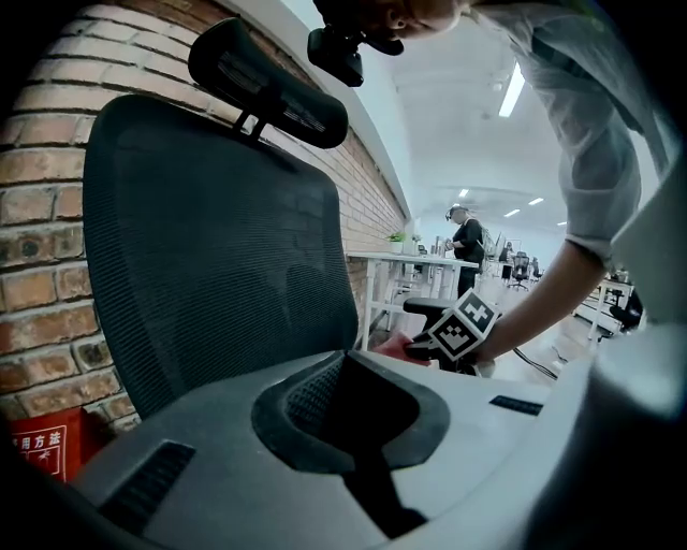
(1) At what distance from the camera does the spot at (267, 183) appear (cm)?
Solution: 26.9cm
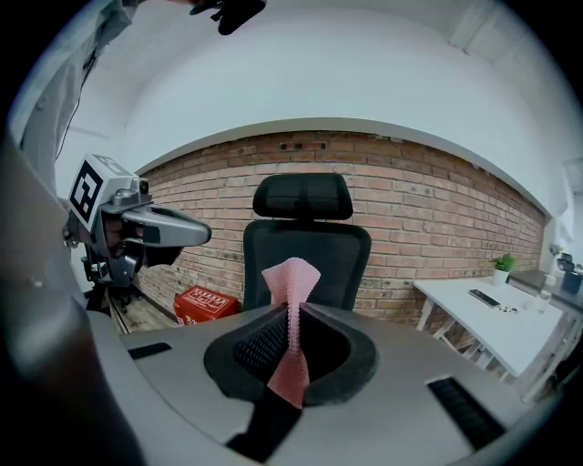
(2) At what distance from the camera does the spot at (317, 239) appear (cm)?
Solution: 54.5cm
